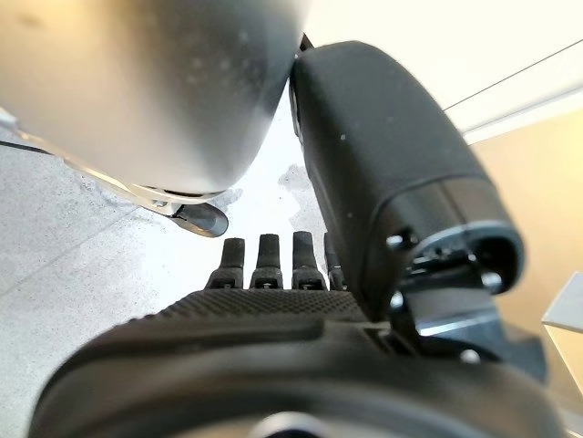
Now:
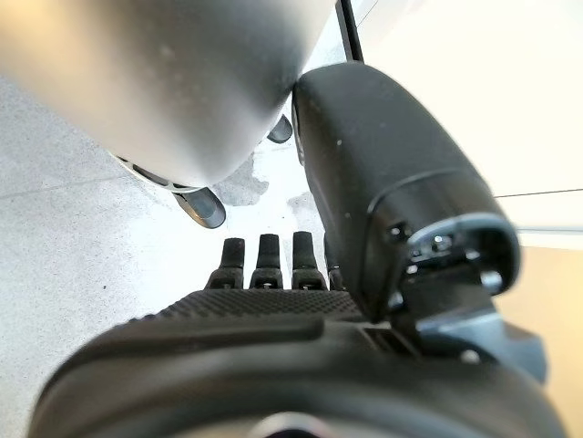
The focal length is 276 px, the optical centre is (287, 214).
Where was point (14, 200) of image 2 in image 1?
[20, 288]
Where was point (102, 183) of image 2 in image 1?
[98, 237]
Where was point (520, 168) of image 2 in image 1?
[483, 63]
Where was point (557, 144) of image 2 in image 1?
[509, 28]
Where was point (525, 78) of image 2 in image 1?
out of view
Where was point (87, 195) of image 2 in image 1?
[89, 254]
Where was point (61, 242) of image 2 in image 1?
[85, 307]
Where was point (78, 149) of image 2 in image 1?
[59, 214]
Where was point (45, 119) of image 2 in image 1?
[12, 199]
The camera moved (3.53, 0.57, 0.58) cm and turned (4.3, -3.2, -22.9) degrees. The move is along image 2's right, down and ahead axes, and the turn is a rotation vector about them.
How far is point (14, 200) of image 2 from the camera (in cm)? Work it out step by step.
Same point in image 1: (20, 288)
Lens distortion: small
Corrected for the turn = (20, 288) rotated by (-4.3, 3.2, 22.9) degrees = (35, 202)
Parallax in x = 35 - 14 = 21 px
Pixels from centre = 35 - 287 = -252 px
Depth = (focal length * move right - pixels from centre * move ahead) / parallax = (276 * 3.53 - (-252) * 0.58) / 21 = (974.28 - (-146.16)) / 21 = 1120.44 / 21 = 53.4 cm
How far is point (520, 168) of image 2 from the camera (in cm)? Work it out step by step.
Same point in image 1: (483, 63)
Lens distortion: small
Corrected for the turn = (483, 63) rotated by (-4.3, 3.2, 22.9) degrees = (542, 173)
Parallax in x = 542 - 520 = 22 px
Pixels from centre = 542 - 287 = 255 px
Depth = (focal length * move right - pixels from centre * move ahead) / parallax = (276 * 3.53 - 255 * 0.58) / 22 = (974.28 - 147.9) / 22 = 826.38 / 22 = 37.6 cm
